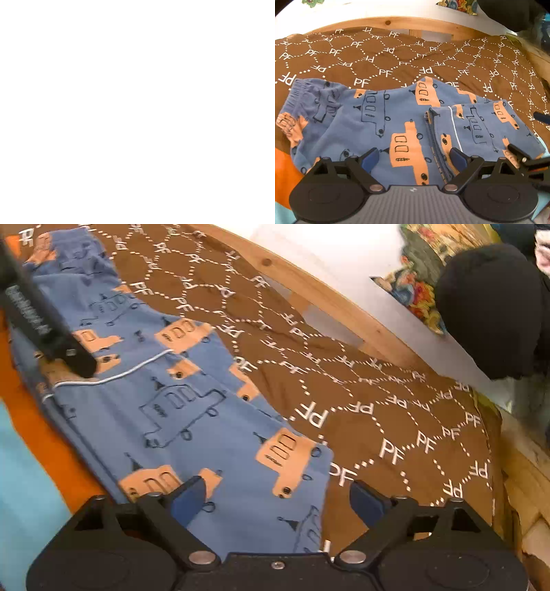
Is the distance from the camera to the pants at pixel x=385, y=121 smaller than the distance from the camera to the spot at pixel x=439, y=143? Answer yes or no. No
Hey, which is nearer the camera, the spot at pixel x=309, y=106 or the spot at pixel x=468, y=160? The spot at pixel x=468, y=160
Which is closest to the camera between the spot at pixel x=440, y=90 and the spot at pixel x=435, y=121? The spot at pixel x=435, y=121
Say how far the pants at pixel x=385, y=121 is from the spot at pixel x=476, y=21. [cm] 67.3 centimetres
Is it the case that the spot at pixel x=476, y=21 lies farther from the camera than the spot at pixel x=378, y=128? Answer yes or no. Yes
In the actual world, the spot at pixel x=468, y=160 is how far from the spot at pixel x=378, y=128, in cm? 13.0 centimetres
